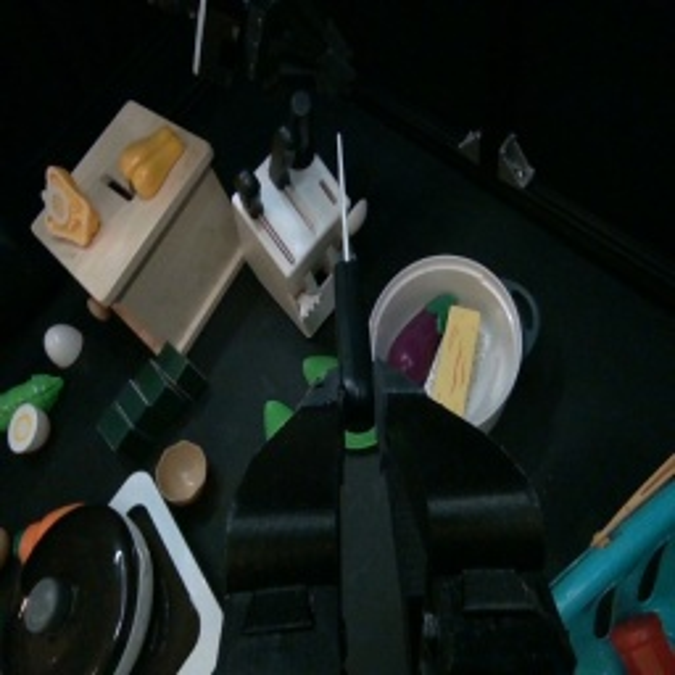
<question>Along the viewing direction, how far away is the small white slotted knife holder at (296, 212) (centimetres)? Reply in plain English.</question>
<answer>The distance from the camera to the small white slotted knife holder at (296, 212) is 34.7 cm.</answer>
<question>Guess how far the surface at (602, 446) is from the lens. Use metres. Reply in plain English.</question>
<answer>The surface at (602, 446) sits 0.308 m from the camera.</answer>
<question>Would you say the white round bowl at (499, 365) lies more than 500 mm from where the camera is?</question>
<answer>no</answer>
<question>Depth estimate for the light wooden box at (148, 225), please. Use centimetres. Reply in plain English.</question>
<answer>The light wooden box at (148, 225) has a depth from the camera of 37.1 cm.</answer>
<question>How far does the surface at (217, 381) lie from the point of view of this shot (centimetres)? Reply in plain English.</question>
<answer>Looking through the camera, the surface at (217, 381) is about 43.0 cm away.</answer>
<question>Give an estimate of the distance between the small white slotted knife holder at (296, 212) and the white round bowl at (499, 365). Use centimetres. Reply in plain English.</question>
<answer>The Euclidean distance from the small white slotted knife holder at (296, 212) to the white round bowl at (499, 365) measures 19.2 cm.</answer>
